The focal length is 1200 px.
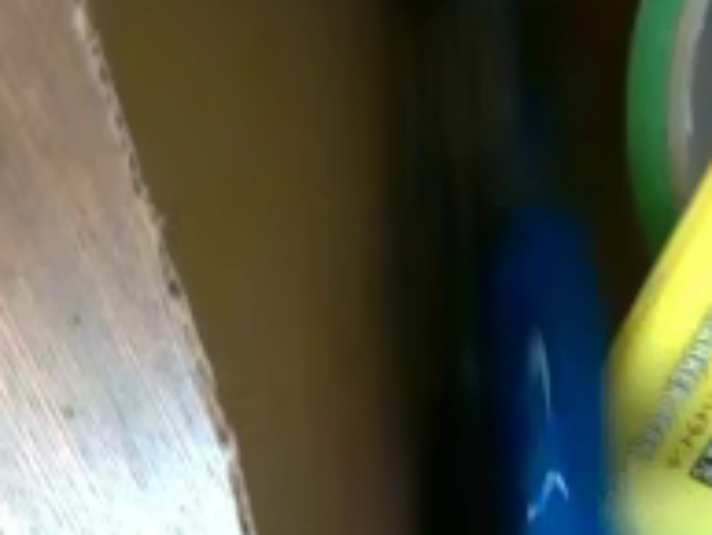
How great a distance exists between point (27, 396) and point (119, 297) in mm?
36

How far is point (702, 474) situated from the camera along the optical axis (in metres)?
0.13

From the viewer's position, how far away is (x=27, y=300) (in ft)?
0.77

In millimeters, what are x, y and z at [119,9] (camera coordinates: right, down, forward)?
(-19, -21, 100)

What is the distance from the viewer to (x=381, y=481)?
0.424 feet

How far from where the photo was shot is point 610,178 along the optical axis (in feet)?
0.61

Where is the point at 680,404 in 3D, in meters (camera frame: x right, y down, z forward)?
(0.034, 0.015, 0.128)

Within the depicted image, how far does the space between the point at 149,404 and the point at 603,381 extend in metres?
0.12

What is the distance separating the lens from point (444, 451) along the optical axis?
0.14 m

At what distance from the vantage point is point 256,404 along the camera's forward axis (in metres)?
0.11

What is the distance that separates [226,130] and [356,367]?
3.1 centimetres

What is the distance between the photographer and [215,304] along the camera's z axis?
0.347 ft

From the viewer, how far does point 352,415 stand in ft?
0.41

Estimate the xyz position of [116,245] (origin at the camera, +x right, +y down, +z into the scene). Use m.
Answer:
(-0.045, -0.004, 0.224)

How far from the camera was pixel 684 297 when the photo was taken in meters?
0.13
